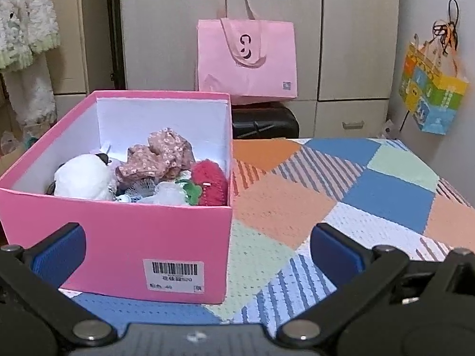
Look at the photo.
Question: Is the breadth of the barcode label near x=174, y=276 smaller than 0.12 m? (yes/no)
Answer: Yes.

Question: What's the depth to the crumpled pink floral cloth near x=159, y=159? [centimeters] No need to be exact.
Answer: The camera is 40 cm from the crumpled pink floral cloth near x=159, y=159.

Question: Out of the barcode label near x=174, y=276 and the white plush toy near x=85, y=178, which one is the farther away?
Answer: It would be the white plush toy.

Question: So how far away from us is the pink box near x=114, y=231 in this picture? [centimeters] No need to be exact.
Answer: The depth is 26 cm.

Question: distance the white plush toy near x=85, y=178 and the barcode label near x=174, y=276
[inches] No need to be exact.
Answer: I'd say 6 in.

